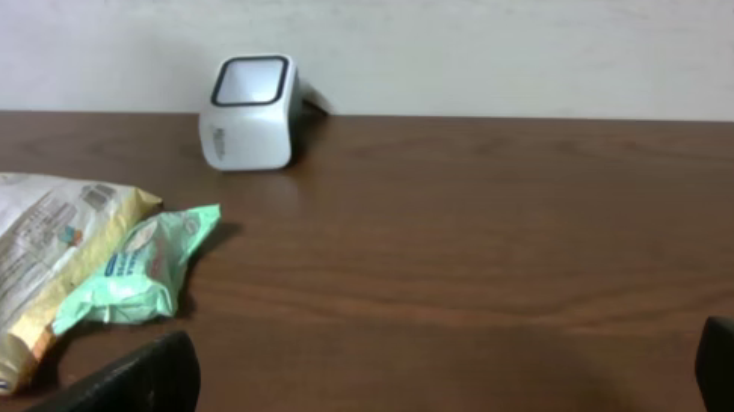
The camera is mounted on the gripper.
- Counting sideways only, which of the white barcode scanner or the green packet at (129, 292) sits farther from the left side of the frame?
A. the white barcode scanner
B. the green packet
- A
- To bring the green packet at (129, 292) toward the white barcode scanner, should the gripper drag it leftward in the image?
A. yes
B. no
- B
- Suppose a depth sensor read the green packet at (129, 292) as exactly as far away as the white barcode scanner, and the reading for the white barcode scanner was accurate. Was the reading for the green packet at (129, 292) too low or too high?
A. too low
B. too high
- B
- To focus on the green packet at (129, 292) instead of the white barcode scanner, should a photographer set the lens nearer or farther?
A. nearer
B. farther
- A
